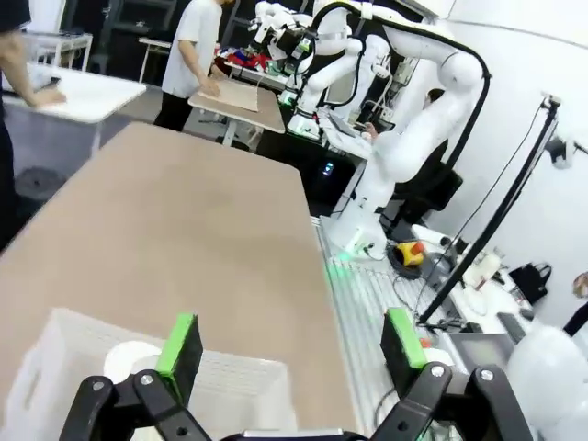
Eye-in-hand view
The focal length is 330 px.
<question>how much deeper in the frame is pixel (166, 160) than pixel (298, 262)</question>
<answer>15.2 cm</answer>
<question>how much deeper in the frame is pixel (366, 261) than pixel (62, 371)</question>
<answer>74.0 cm</answer>
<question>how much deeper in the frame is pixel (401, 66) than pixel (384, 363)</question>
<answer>395.5 cm</answer>
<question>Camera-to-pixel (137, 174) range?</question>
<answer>74.2 cm</answer>
